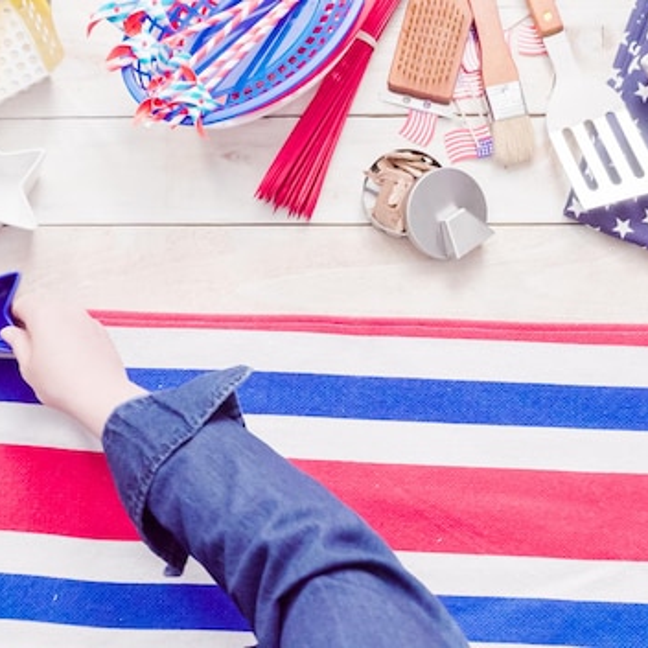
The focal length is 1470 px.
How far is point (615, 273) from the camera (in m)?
1.12
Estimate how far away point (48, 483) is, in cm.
111.3
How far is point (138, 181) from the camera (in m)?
1.13
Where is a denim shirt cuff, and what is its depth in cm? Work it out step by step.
Location: (162, 439)
Opposite edges: (131, 520), (203, 374)
Size in the image = sqrt((203 - 131)**2 + (520 - 374)**2) = 163 px
Physical size ~ 11.1 cm
Depth = focal length * physical size / size in the image = 1470 * 11.1 / 163 = 100.1 cm
